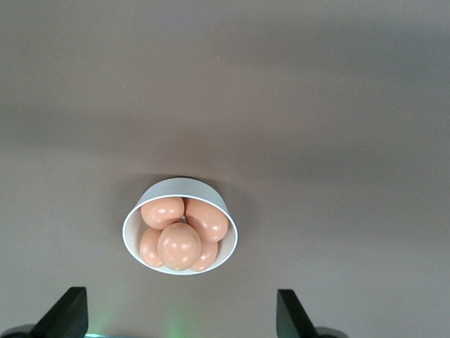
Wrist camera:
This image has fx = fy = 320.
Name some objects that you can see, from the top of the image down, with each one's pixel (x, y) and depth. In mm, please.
- brown egg: [158, 214]; 311 mm
- brown egg: [210, 223]; 314 mm
- white bowl: [133, 226]; 342 mm
- brown egg: [179, 245]; 297 mm
- brown egg: [148, 245]; 336 mm
- brown egg: [209, 250]; 336 mm

